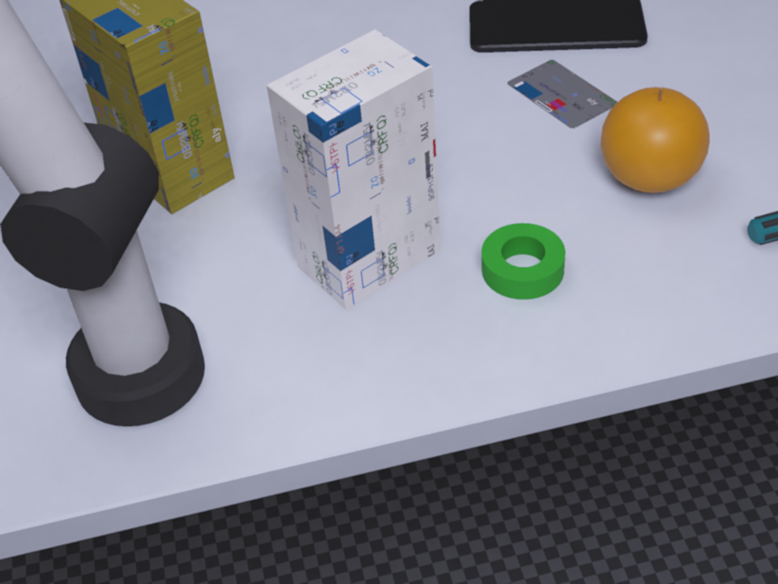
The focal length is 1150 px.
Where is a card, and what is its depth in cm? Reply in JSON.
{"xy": [562, 93], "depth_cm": 99.3}
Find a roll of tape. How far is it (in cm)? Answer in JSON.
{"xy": [523, 276], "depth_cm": 81.9}
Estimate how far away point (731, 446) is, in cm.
167.9
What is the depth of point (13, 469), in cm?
75.5
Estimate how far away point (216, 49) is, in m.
1.075
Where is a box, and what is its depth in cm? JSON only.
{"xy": [359, 165], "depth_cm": 75.6}
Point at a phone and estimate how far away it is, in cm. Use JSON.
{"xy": [555, 25], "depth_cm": 105.2}
